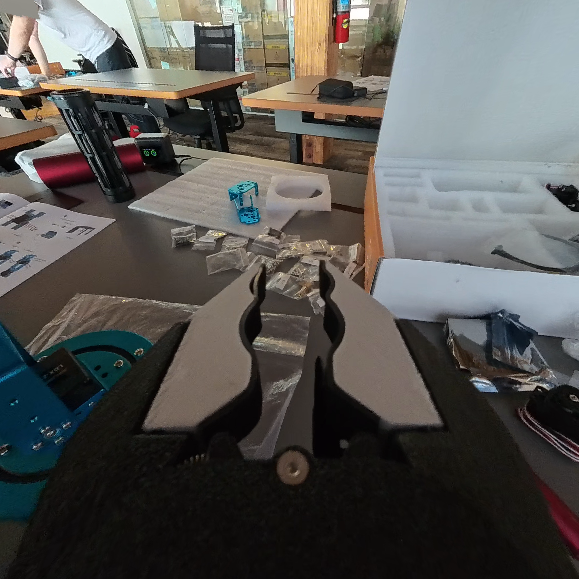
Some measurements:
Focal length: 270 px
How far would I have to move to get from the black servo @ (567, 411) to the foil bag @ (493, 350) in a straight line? 0.065 metres
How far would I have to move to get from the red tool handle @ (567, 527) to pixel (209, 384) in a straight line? 0.257 metres
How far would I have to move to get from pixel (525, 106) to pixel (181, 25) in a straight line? 5.321 metres
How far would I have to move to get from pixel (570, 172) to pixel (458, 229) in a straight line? 0.270 metres
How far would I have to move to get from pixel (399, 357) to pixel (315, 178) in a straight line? 0.540 metres
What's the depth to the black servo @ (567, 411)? 0.197 metres
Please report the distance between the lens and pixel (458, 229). 0.334 metres
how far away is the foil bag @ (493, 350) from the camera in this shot 0.252 metres
